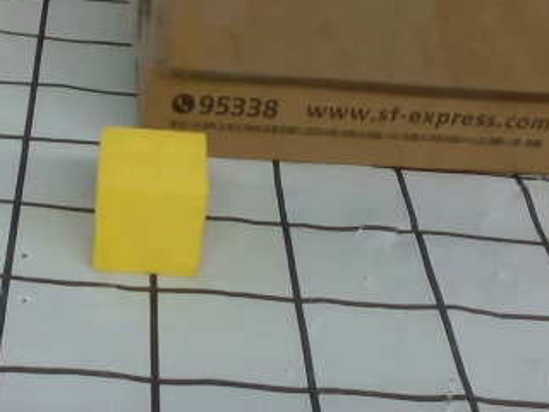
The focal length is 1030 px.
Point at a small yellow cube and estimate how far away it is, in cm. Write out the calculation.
Location: (151, 198)
Edge pixels: (147, 273), (156, 130)
Size in pixels = √((156 - 147)² + (273 - 130)²) = 143 px
Physical size ≈ 4.8 cm
Depth = focal length × physical size / size in pixels = 1030 × 4.8 / 143 = 34.6 cm
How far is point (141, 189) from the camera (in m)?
0.328
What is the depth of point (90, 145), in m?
0.402
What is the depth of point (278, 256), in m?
0.364
